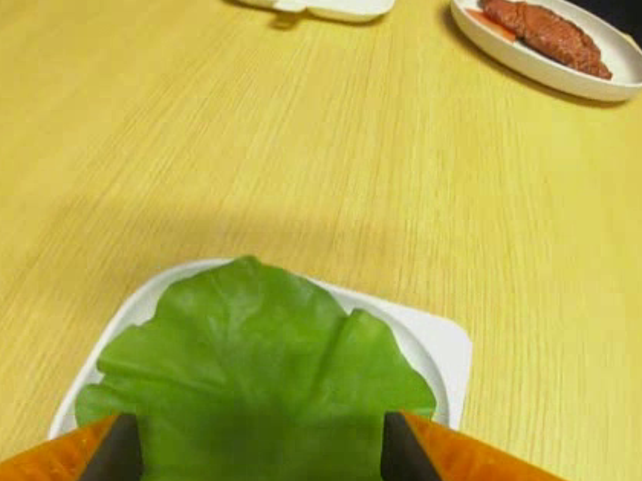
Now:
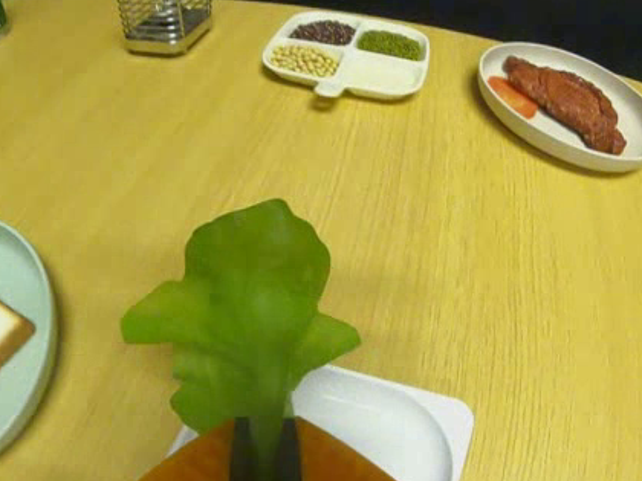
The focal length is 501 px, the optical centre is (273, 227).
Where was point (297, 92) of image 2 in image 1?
[255, 14]
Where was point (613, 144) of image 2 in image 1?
[598, 73]
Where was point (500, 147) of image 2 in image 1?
[477, 69]
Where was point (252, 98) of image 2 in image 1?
[207, 19]
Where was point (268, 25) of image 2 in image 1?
out of view
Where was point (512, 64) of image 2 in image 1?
out of view
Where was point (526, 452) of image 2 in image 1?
[536, 393]
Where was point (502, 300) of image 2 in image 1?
[490, 214]
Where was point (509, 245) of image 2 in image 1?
[493, 159]
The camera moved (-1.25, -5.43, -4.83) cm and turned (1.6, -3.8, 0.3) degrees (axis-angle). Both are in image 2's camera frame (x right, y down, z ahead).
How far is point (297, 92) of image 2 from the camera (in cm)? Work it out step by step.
Same point in image 1: (255, 14)
Lens distortion: too large to triangulate
Estimated depth ≈ 45.0 cm
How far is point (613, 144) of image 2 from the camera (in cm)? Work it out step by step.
Same point in image 1: (598, 73)
Lens distortion: too large to triangulate
Estimated depth ≈ 37.2 cm
